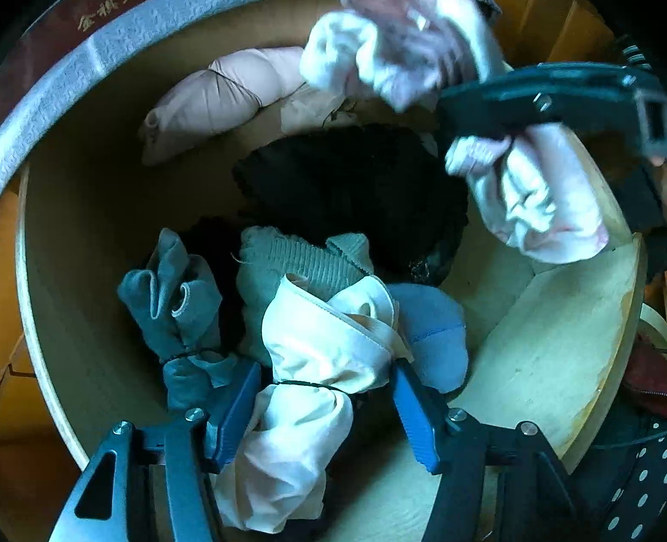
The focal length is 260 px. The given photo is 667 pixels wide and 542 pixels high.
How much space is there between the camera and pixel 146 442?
0.055 meters

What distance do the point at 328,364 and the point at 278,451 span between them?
43mm

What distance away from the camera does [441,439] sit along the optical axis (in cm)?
6.4

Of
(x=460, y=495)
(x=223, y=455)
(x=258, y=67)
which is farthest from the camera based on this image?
(x=258, y=67)

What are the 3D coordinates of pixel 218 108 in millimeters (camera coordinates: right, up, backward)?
(-114, 167, -211)

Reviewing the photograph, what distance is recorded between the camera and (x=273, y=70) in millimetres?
211

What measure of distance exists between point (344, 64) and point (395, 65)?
25 mm

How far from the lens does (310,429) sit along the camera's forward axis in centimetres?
9.3

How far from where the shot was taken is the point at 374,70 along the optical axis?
9.9 centimetres

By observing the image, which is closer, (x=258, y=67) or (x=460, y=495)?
(x=460, y=495)

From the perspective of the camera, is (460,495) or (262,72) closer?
(460,495)

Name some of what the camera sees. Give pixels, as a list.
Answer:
- wooden drawer [34, 314]
- black garment [352, 185]

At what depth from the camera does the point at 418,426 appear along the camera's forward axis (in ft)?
0.258

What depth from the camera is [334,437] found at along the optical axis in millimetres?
96

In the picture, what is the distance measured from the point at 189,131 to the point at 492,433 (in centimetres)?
32.0

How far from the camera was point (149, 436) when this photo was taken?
58mm

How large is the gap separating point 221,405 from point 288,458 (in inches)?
1.45

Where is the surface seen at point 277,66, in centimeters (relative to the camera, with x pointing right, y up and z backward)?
(-5.6, 21.6, -21.0)
